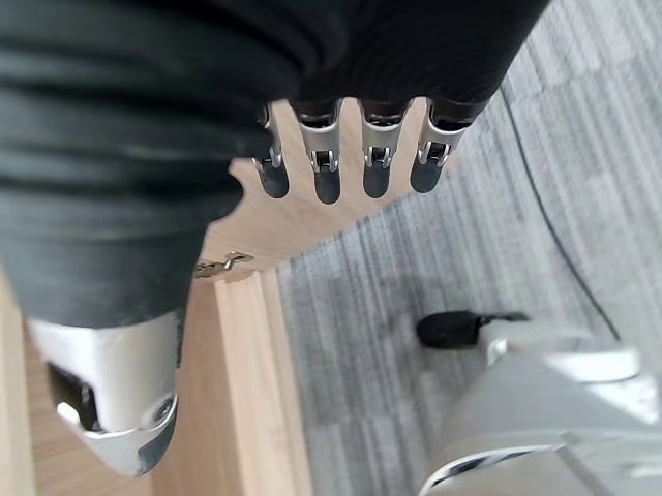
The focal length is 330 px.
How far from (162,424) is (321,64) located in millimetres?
91

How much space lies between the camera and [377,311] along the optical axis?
0.634 meters

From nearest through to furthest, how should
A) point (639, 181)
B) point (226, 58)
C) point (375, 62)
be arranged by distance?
1. point (226, 58)
2. point (375, 62)
3. point (639, 181)

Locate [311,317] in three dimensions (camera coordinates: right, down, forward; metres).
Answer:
(-0.007, 0.113, 0.681)

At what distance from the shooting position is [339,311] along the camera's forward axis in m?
0.661

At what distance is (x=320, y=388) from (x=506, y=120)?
61.4cm

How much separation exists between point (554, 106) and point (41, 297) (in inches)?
29.12

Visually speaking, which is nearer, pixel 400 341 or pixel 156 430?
pixel 156 430

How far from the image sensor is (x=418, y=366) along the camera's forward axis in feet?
1.959

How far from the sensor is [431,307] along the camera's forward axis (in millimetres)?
599

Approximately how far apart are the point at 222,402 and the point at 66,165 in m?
0.698

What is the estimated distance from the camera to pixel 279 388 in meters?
0.627

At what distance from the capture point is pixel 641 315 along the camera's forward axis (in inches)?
19.27

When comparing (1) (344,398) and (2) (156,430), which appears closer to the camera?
(2) (156,430)

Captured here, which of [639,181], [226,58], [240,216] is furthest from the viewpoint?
[639,181]

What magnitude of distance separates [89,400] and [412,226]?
0.613 meters

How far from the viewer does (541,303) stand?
1.765 feet

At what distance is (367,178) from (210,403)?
0.639m

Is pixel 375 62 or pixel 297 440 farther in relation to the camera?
pixel 297 440

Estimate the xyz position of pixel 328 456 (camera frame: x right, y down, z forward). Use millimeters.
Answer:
(26, 377, 638)

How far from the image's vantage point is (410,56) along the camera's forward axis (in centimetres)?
6.7

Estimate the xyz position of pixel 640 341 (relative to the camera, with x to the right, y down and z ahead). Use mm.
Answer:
(494, 118, 486)

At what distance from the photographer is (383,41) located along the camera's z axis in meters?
0.062
